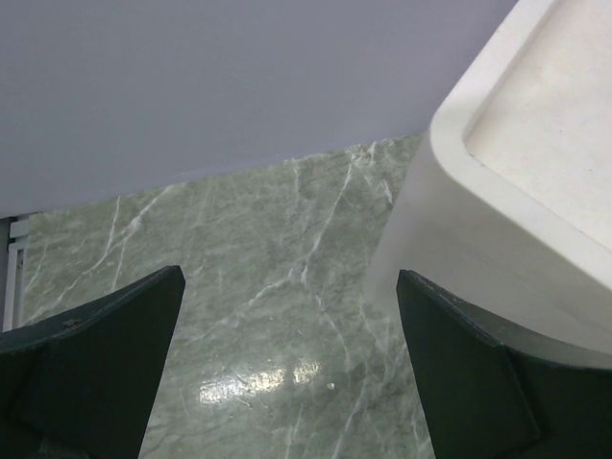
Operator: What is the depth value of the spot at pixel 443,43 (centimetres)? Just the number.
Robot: 37.1
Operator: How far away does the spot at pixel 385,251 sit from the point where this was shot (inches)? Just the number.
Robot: 10.9
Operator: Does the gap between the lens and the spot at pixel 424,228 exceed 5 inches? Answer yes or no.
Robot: yes
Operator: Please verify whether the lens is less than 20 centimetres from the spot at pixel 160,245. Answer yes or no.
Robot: no
